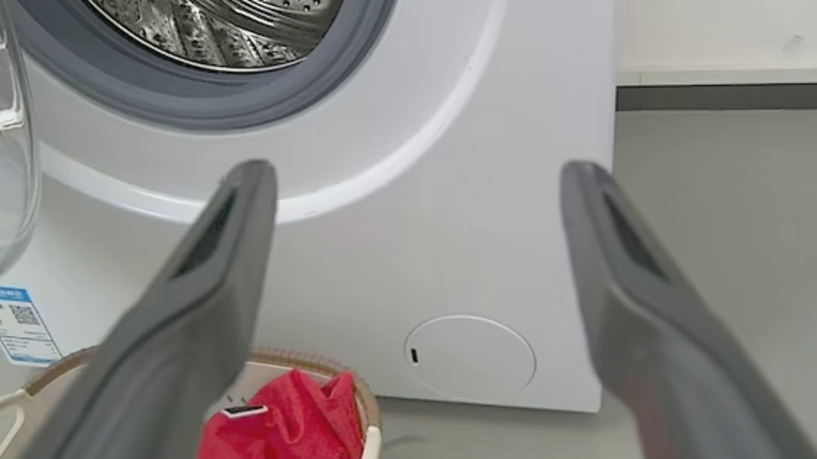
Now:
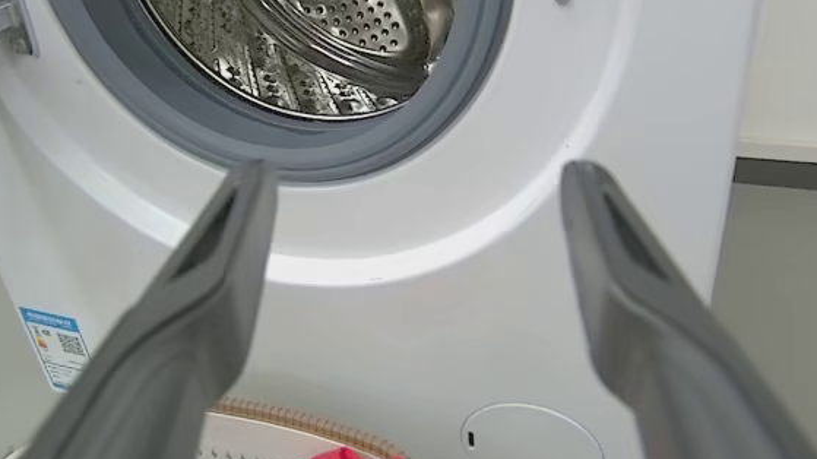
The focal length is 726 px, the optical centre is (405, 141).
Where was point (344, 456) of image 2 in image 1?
[294, 378]
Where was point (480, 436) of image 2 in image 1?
[422, 352]
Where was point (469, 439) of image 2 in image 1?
[412, 355]
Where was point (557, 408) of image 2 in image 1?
[488, 316]
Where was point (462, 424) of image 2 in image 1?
[404, 341]
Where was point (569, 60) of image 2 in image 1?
out of view
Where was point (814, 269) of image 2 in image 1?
[726, 182]
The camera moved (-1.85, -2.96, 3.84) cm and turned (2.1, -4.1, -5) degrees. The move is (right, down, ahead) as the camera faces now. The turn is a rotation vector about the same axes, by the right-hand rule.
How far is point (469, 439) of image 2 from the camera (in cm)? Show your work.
Match in image 1: (412, 355)
Lens distortion: small
With the camera's turn undone = (412, 355) rotated by (-2.1, 4.1, 5) degrees = (444, 387)
Parallax in y = 387 − 439 = -52 px
Pixels from centre = 387 − 141 = 246 px
Depth = (focal length × move down − pixels from centre × move ahead) / parallax = (726 × (-2.96) − 246 × 3.84) / (-52) = (-2148.96 − 944.64) / (-52) = -3093.6 / (-52) = 59.5 cm
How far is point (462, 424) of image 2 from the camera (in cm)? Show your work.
Match in image 1: (404, 341)
Lens distortion: small
With the camera's turn undone = (404, 341) rotated by (-2.1, 4.1, 5) degrees = (437, 372)
Parallax in y = 372 − 424 = -52 px
Pixels from centre = 372 − 141 = 231 px
Depth = (focal length × move down − pixels from centre × move ahead) / parallax = (726 × (-2.96) − 231 × 3.84) / (-52) = (-2148.96 − 887.04) / (-52) = -3036 / (-52) = 58.4 cm
